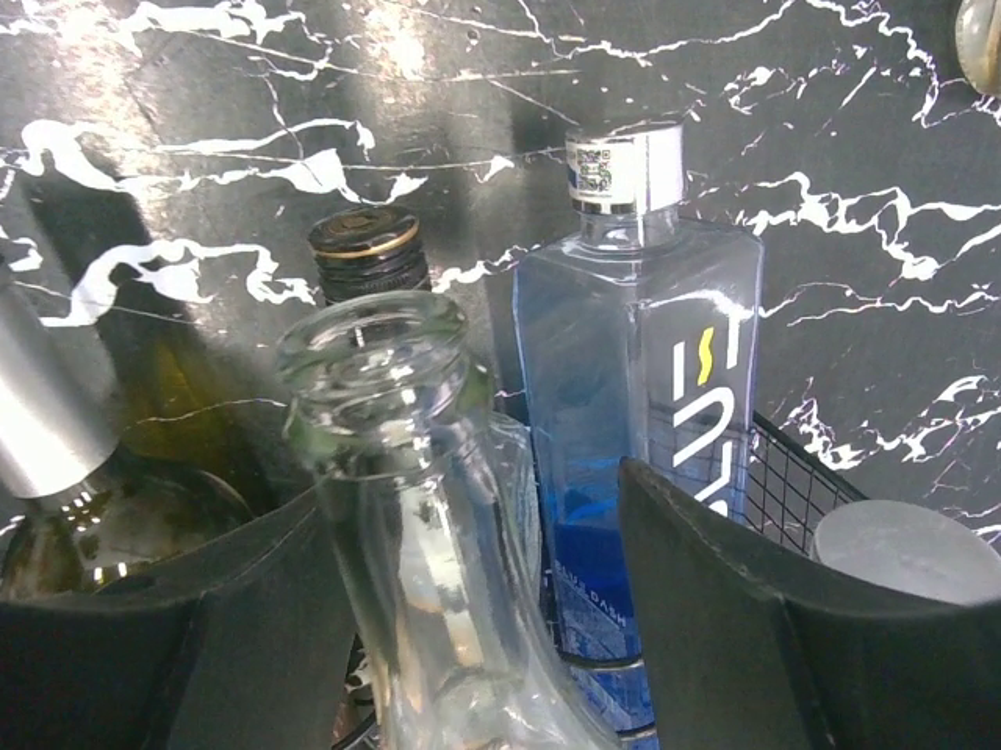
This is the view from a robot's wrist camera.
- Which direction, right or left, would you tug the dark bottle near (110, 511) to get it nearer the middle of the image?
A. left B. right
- B
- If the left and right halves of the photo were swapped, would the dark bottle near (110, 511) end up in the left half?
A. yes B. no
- B
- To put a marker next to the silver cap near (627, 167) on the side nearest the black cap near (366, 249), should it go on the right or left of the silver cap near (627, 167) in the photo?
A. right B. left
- B
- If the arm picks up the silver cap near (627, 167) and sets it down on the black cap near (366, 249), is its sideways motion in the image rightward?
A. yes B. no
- B
